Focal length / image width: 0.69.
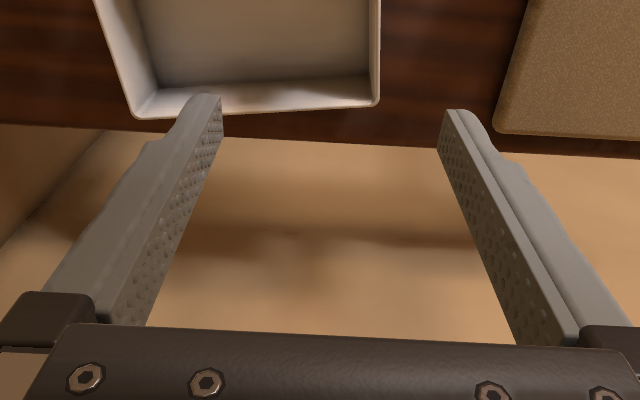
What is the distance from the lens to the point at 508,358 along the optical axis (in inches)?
2.46

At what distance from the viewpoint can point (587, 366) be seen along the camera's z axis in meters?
0.062

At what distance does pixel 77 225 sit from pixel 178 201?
2.238 ft

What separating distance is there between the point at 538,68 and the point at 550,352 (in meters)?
0.461

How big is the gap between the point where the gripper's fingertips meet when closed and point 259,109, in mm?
275

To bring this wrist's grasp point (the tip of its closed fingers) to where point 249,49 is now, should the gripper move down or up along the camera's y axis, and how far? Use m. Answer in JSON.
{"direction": "up", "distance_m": 0.129}

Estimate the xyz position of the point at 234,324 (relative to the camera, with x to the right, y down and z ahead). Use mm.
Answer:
(-108, 158, 563)

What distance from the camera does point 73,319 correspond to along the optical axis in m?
0.073

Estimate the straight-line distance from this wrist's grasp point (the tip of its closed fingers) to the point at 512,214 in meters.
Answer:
0.078

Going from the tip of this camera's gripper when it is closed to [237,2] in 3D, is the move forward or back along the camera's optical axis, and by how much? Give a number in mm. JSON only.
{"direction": "forward", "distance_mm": 274}

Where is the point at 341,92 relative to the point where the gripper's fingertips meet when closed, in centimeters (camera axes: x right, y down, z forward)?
(1.7, -7.9, 28.2)

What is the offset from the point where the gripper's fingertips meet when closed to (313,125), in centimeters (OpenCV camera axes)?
(-1.2, -5.9, 35.7)

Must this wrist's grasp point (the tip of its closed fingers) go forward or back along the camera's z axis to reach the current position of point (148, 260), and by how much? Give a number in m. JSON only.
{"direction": "back", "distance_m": 0.070}

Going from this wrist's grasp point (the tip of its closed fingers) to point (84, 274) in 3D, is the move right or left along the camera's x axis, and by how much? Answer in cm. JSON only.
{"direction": "left", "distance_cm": 4.9}

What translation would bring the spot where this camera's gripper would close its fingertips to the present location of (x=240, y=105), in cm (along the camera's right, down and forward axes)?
(-8.3, -6.4, 27.2)

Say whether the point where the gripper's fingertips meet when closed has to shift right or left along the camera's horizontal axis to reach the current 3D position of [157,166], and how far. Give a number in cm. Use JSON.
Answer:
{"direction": "left", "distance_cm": 4.7}

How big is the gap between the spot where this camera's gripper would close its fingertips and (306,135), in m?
0.369

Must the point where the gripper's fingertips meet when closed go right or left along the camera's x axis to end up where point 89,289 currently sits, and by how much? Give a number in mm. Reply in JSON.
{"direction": "left", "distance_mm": 46}

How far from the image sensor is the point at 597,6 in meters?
0.419

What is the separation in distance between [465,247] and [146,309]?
2.208 ft
